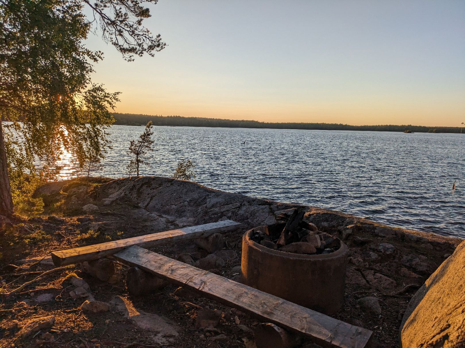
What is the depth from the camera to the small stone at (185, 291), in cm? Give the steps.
Edges: (175, 289), (198, 297)
True span across the view ≈ 34.9 cm
Apparent span = √((198 − 175)² + (297 − 289)²) = 24 px
Focal length ≈ 290 px
Distance = focal length × true span ÷ apparent span = 290 × 34.9 ÷ 24 = 421.7 cm
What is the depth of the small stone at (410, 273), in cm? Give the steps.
Edges: (401, 267), (420, 277)
True span across the view ≈ 33.1 cm
Apparent span = √((420 − 401)² + (277 − 267)²) = 21 px
Distance = focal length × true span ÷ apparent span = 290 × 33.1 ÷ 21 = 457.1 cm
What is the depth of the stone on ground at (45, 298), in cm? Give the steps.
Edges: (35, 299), (53, 297)
True span across the view ≈ 24.8 cm
Apparent span = √((53 − 35)² + (299 − 297)²) = 18 px
Distance = focal length × true span ÷ apparent span = 290 × 24.8 ÷ 18 = 399.6 cm
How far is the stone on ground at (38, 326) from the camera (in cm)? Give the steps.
Edges: (19, 332), (54, 317)
True span across the view ≈ 40.7 cm
Apparent span = √((54 − 19)² + (332 − 317)²) = 38 px
Distance = focal length × true span ÷ apparent span = 290 × 40.7 ÷ 38 = 310.6 cm
